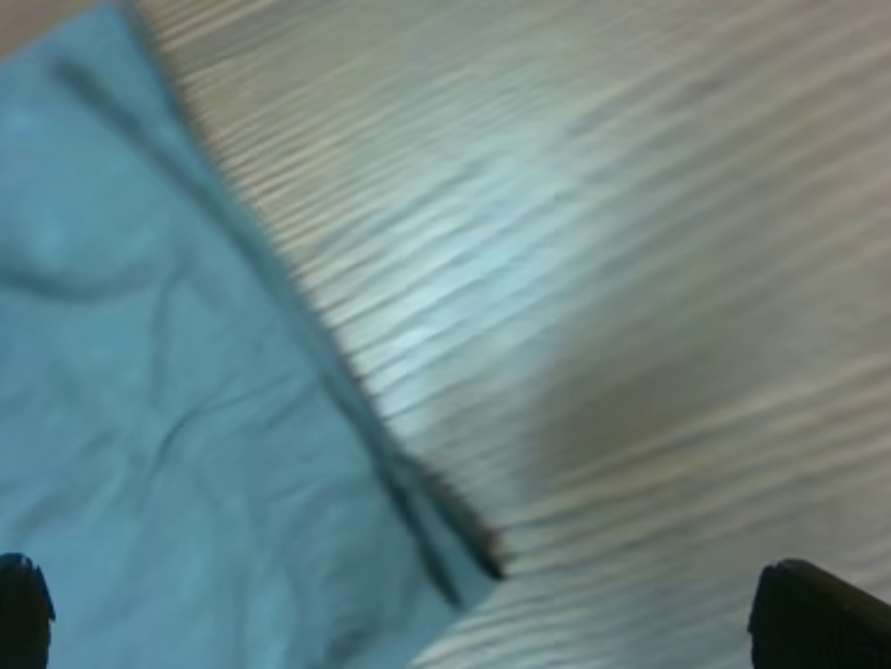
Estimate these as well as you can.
Query: Does the end effector need a leftward or rightward shift to align with the grey garment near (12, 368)?
Result: Left.
Query: What is the depth value of the grey garment?
Result: 30.9 cm.
